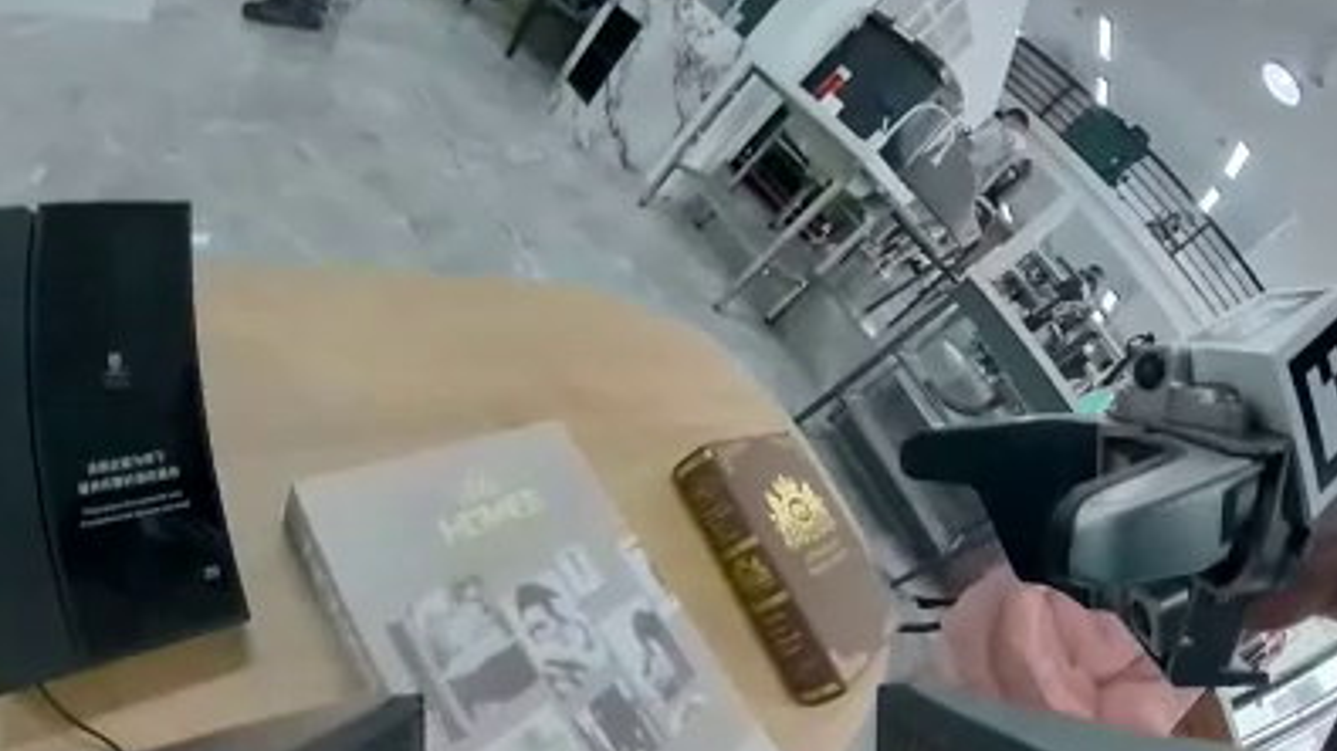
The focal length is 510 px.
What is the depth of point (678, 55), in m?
1.805
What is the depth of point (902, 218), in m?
2.105
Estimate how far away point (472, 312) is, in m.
0.394
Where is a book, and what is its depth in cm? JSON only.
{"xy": [786, 546], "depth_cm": 39.2}
